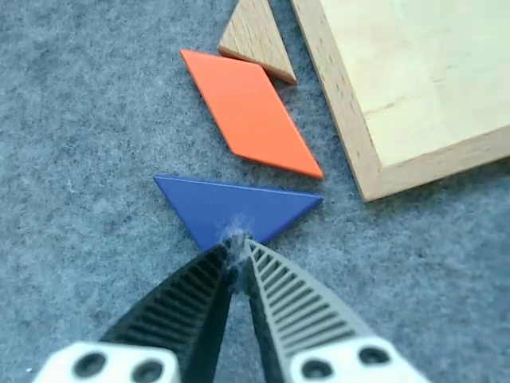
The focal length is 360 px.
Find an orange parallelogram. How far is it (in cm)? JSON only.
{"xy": [259, 131], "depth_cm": 13.4}
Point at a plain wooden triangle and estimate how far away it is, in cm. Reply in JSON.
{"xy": [250, 39], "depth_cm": 13.8}
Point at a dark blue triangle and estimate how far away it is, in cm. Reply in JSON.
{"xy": [217, 211], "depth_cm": 13.4}
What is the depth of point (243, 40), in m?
0.138
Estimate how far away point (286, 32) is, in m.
0.145
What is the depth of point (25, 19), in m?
0.172
